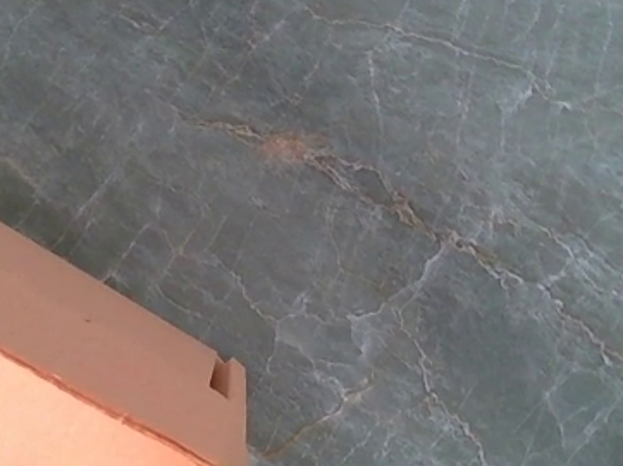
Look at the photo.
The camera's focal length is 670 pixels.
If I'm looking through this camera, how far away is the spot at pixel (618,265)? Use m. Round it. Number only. 0.23
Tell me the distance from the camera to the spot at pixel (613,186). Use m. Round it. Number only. 0.23
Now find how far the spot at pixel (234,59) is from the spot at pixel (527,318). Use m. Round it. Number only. 0.13
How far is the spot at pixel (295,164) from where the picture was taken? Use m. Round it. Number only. 0.23
